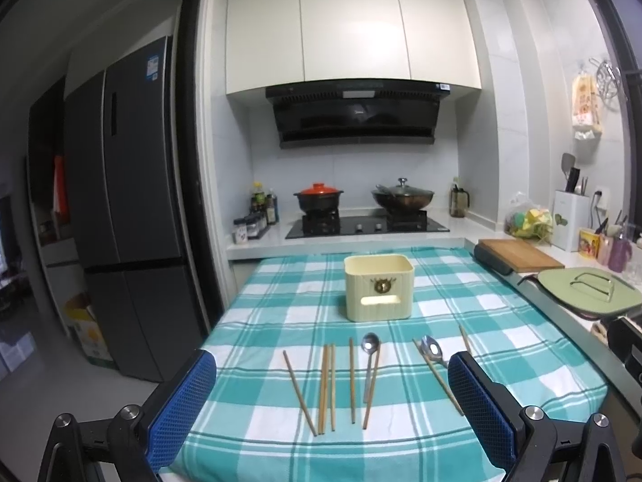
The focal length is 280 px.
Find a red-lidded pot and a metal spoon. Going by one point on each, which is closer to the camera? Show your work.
Red-lidded pot: at (318, 198), depth: about 128.1 cm
Metal spoon: at (371, 342), depth: about 55.1 cm
Compare the depths: 55.1 < 128.1
Answer: metal spoon
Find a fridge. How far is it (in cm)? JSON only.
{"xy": [134, 255], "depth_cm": 109.4}
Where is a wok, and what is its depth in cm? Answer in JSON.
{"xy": [403, 198], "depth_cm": 121.4}
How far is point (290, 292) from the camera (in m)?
0.83
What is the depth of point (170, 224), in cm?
103.5
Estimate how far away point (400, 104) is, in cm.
122.2
